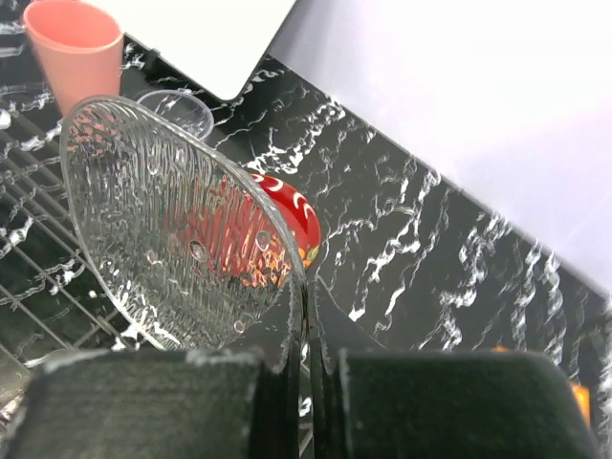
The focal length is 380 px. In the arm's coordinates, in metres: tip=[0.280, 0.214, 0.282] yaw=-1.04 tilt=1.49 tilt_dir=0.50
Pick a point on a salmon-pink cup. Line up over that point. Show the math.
Salmon-pink cup: pixel (83, 72)
Where the gripper would land: (221, 407)
Gap right in the image ≈ -0.192 m
Gap up in the image ≈ 0.288 m
Image right, in the arm's axes = (cos(yaw), sin(yaw)) = (cos(-1.04), sin(-1.04)) = (0.506, -0.862)
Image up, in the arm's axes = (-sin(yaw), cos(yaw)) = (0.862, 0.506)
Move = gap right · image right + gap up · image up = -0.192 · (0.506, -0.862) + 0.288 · (0.862, 0.506) = (0.151, 0.311) m
Target = tip + move = (0.280, 0.214) + (0.151, 0.311) = (0.431, 0.525) m
Distance to move = √(0.151² + 0.311²) = 0.346 m
Lined up before the move (within 0.02 m)? 0.346 ≥ 0.02, so no
